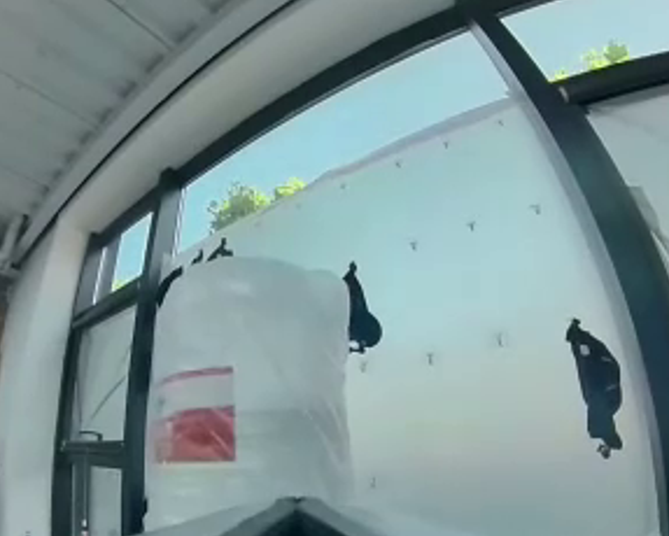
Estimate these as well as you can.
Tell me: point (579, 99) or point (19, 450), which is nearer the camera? Point (579, 99)
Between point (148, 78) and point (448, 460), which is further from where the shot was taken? Point (148, 78)
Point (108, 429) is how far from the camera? 1.42 metres
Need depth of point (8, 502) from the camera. 1.20 metres
